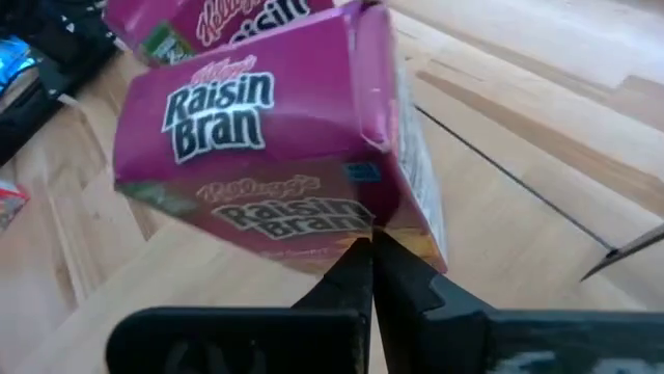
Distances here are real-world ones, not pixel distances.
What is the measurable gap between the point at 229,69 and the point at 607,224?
20.9 centimetres

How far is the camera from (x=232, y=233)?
11.0 centimetres

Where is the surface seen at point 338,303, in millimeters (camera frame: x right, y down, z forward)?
(0, 21, 62)

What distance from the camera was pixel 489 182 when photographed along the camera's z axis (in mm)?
172

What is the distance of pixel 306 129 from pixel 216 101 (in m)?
0.025

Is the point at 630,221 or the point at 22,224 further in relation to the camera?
the point at 22,224

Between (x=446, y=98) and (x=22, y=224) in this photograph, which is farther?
(x=22, y=224)

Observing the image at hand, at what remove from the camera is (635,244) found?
177mm

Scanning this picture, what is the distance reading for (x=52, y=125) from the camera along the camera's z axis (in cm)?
46.5

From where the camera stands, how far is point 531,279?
149 millimetres

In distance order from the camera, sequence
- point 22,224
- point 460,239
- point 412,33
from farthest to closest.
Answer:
1. point 22,224
2. point 412,33
3. point 460,239

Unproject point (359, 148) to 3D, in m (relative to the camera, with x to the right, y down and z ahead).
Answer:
(0.004, -0.008, 0.069)

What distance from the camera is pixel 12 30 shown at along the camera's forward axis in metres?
0.408

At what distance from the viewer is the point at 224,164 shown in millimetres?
77

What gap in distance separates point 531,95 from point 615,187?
0.256 ft

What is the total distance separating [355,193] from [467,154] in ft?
0.389

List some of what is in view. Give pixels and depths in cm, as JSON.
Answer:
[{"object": "pink cereal box", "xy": [280, 145], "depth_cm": 7.2}]

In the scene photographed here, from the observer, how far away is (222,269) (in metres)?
0.213
